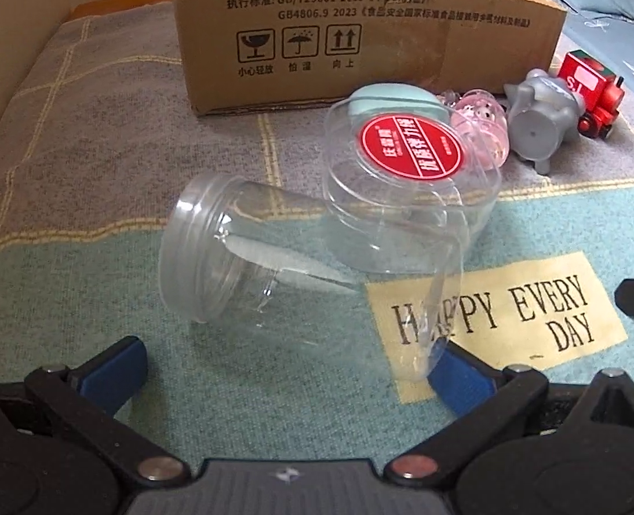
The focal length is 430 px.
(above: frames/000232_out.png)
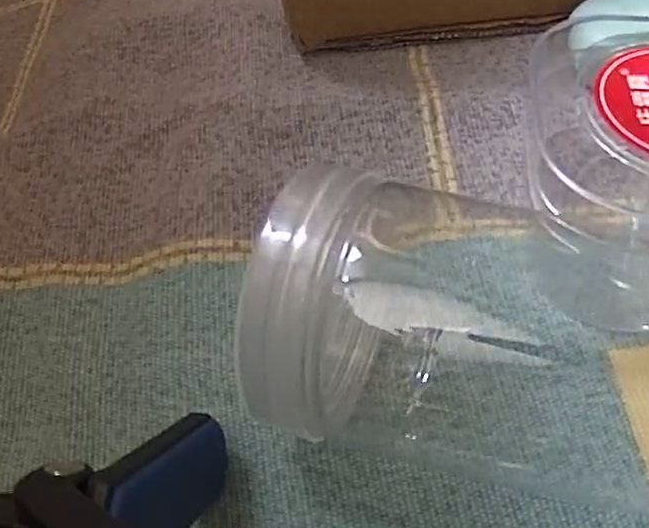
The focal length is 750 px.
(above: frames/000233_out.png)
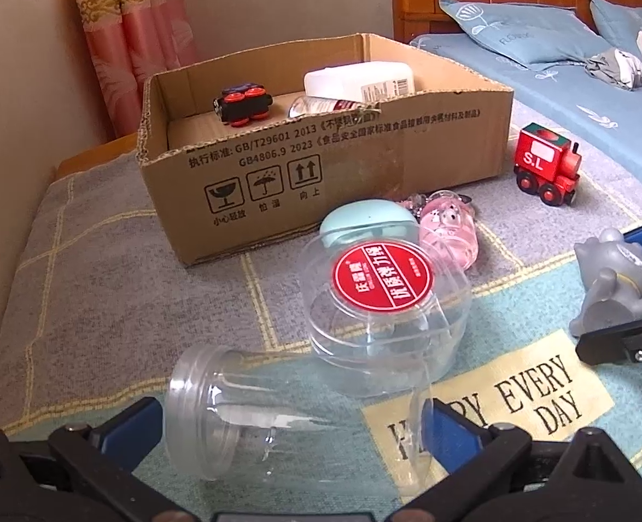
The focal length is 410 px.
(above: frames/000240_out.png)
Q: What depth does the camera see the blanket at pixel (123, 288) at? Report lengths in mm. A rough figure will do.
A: roughly 237 mm
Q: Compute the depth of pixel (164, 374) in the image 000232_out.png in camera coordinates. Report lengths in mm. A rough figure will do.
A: roughly 146 mm
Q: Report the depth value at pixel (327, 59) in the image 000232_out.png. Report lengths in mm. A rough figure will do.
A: roughly 226 mm
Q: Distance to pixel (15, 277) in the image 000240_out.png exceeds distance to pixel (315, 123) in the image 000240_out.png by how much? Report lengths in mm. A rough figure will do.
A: roughly 43 mm
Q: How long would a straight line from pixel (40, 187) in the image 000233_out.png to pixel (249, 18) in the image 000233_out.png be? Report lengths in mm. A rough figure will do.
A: roughly 94 mm
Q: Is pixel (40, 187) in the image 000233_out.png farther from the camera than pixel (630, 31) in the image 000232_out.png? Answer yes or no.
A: no
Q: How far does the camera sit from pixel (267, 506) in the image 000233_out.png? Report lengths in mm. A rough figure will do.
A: roughly 150 mm
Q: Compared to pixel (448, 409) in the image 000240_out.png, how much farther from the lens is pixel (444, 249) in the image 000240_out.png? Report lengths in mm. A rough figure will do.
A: roughly 91 mm
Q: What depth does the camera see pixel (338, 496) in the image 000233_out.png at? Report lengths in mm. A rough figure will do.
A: roughly 149 mm
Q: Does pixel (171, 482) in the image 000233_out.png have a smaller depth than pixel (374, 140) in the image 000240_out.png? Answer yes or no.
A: yes
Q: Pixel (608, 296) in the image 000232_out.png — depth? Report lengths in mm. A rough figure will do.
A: roughly 179 mm
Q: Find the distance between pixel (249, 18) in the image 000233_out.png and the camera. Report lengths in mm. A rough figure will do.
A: roughly 254 mm
